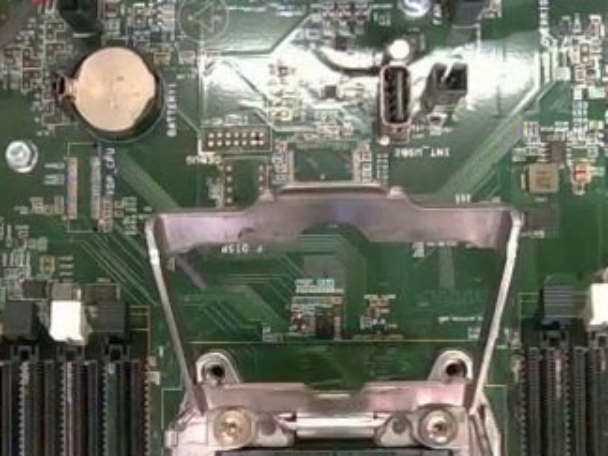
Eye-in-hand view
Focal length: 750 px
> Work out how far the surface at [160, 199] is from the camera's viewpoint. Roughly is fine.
18 cm.
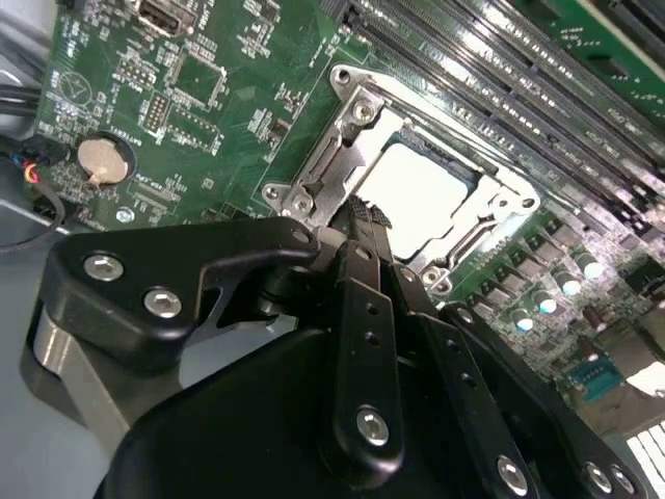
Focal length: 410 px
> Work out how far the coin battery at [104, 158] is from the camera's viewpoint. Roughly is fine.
17 cm.
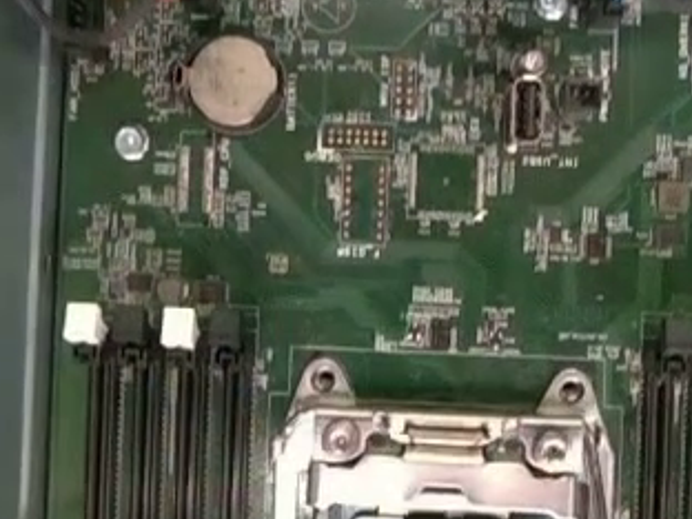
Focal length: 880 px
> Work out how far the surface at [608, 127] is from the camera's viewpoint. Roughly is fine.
19 cm.
